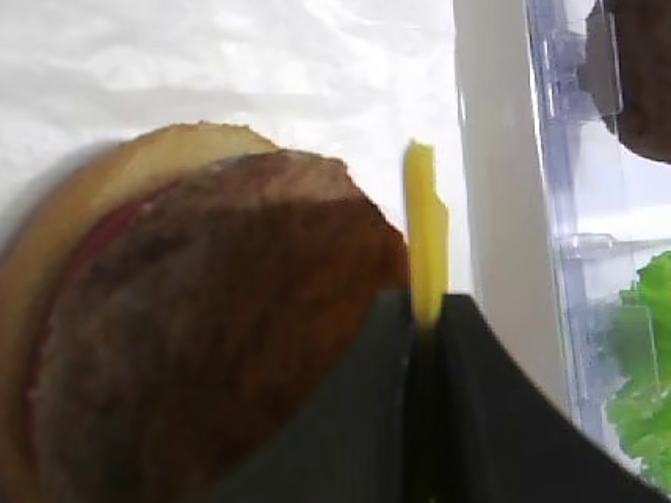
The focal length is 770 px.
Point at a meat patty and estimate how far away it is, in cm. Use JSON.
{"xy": [203, 325], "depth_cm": 13.2}
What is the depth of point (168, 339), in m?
0.128
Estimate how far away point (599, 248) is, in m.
0.315
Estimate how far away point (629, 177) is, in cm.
37.2
